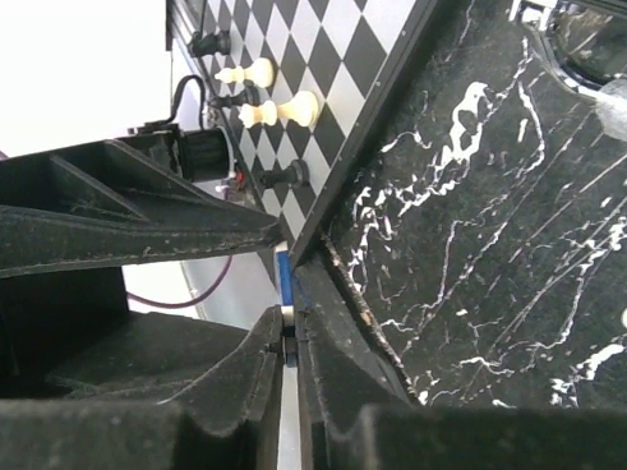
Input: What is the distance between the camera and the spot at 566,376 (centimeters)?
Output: approx. 24.3 centimetres
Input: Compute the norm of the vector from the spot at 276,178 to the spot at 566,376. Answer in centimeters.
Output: approx. 25.6 centimetres
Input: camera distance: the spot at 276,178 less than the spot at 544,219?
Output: no
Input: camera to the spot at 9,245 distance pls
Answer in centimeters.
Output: approx. 12.3 centimetres
